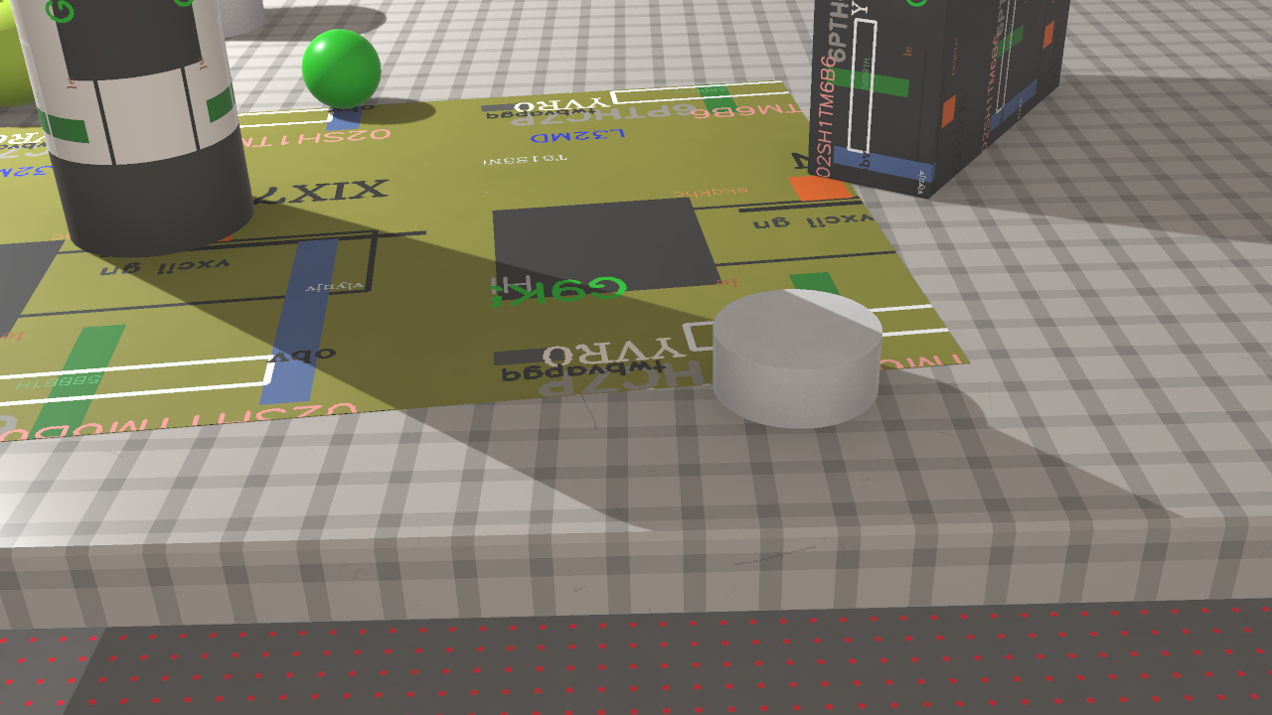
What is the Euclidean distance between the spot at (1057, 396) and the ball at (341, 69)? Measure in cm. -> Approx. 40.0 cm.
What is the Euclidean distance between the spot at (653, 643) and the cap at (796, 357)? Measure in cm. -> Approx. 125.3 cm.
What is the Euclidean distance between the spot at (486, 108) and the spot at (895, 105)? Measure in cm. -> Approx. 22.6 cm.
